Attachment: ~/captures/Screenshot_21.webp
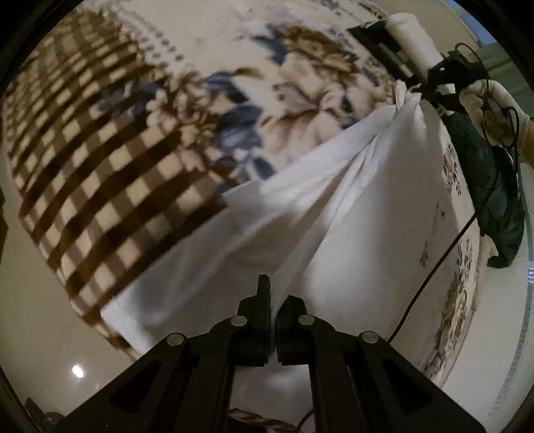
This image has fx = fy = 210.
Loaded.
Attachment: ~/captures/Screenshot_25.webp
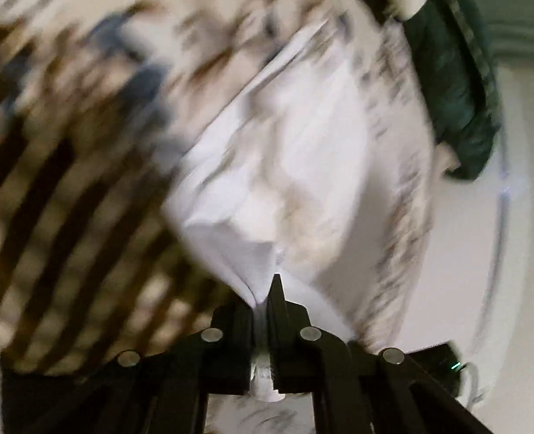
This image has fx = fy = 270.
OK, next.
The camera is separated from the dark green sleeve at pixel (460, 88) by 0.523 meters.
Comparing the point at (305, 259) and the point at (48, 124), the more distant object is the point at (305, 259).
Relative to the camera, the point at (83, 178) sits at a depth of 0.126 meters.
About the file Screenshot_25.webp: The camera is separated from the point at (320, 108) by 0.266 meters.
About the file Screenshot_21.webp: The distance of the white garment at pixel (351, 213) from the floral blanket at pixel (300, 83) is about 0.140 meters.
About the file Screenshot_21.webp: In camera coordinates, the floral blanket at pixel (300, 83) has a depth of 0.174 meters.
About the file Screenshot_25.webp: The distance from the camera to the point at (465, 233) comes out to 0.730 meters.
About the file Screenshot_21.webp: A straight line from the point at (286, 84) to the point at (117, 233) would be 0.191 meters long.
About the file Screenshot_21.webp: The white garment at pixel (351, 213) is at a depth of 0.168 meters.
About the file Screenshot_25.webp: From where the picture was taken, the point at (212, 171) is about 0.180 meters away.
